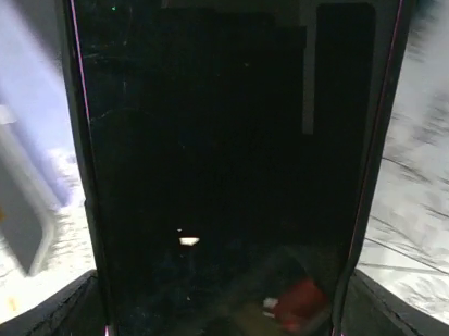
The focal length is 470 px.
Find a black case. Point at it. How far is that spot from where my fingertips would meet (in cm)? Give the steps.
Where the fingertips would meet: pixel (223, 278), depth: about 14.9 cm
Black case: pixel (228, 150), depth: about 11.2 cm
Forward = object depth - fingertip depth = 11.2 - 14.9 = -3.7 cm
Right of the fingertips: about 0.1 cm
Down from the fingertips: about -3.5 cm
Straight-line distance = sqrt(forward^2 + right^2 + down^2) = sqrt((-3.7)^2 + 0.1^2 + (-3.5)^2) = 5.1 cm
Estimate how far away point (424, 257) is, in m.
0.179
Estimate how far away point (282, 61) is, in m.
0.102
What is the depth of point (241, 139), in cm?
11.1
